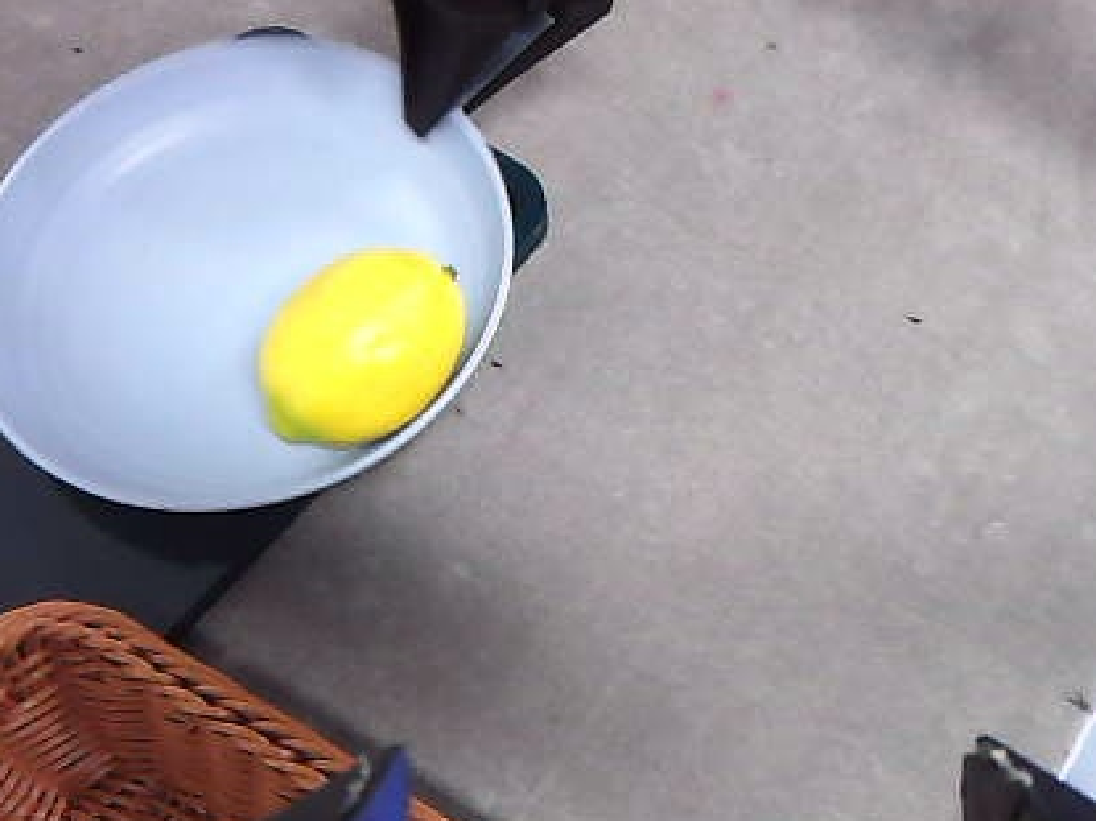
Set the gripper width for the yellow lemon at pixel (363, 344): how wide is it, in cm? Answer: Roughly 7.4 cm.
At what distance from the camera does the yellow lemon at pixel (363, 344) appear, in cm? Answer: It's about 40.6 cm away.
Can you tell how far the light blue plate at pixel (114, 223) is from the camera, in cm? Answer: 47.9 cm, roughly.
